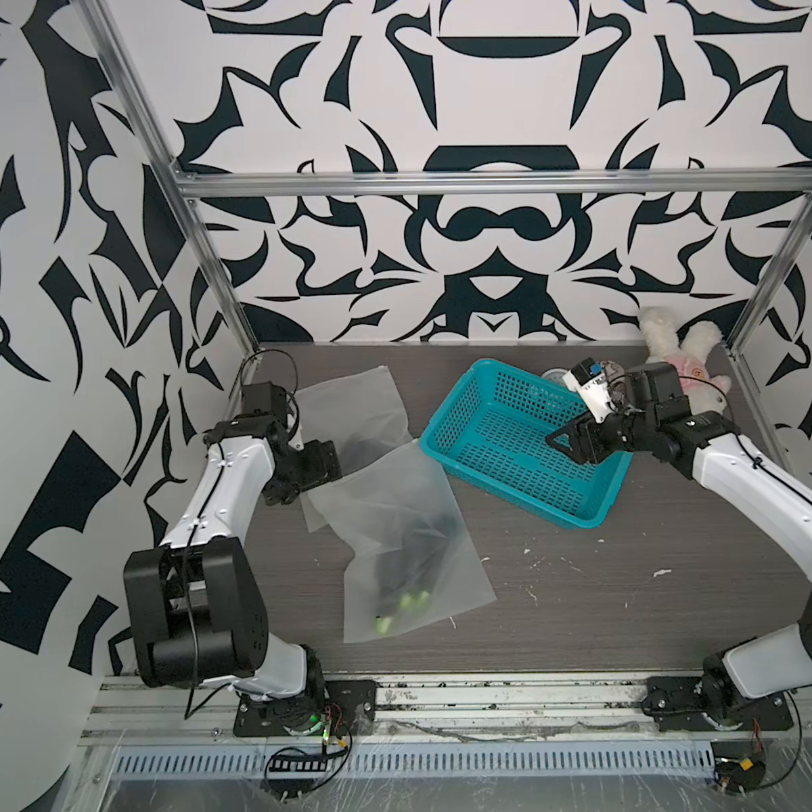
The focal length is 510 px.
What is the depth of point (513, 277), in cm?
112.7
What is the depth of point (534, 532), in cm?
92.8
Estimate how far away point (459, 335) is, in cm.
124.2
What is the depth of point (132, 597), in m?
0.43
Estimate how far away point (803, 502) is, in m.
0.50
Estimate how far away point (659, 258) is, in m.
1.09
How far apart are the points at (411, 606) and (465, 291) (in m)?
0.66
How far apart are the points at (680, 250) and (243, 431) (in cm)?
91.9
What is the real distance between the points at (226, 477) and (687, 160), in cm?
91.7
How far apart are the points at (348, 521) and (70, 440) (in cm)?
40.7
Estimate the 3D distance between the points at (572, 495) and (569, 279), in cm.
47.4
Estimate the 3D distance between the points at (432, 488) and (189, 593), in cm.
51.9
